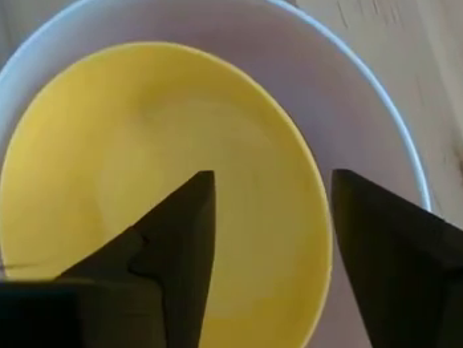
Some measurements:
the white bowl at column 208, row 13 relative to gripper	2 cm to the left, 4 cm up, 5 cm forward
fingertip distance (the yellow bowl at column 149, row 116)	7 cm
